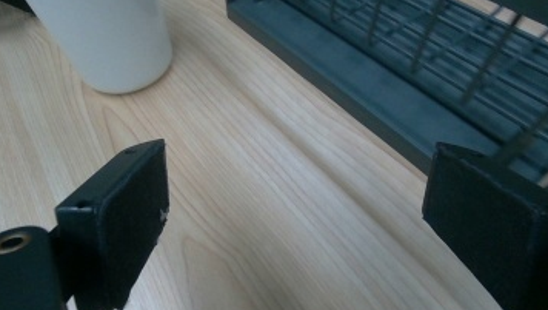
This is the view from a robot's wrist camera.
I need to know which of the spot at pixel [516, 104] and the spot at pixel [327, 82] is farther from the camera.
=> spot at pixel [327, 82]
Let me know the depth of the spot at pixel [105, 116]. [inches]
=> 8.2
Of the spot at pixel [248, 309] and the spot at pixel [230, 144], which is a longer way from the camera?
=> spot at pixel [230, 144]
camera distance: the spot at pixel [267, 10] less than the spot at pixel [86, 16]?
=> no
